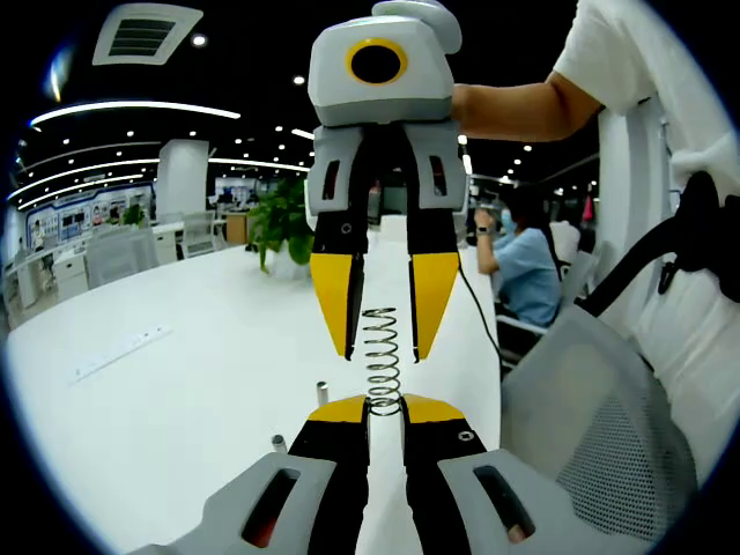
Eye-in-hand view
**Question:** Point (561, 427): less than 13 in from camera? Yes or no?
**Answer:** yes

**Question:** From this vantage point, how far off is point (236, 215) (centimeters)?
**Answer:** 386.9 cm

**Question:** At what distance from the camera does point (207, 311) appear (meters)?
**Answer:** 0.454 m

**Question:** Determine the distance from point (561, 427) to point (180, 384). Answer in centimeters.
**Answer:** 48.8 cm

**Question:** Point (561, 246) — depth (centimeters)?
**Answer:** 195.1 cm

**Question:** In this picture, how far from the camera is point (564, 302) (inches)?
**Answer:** 37.2 in

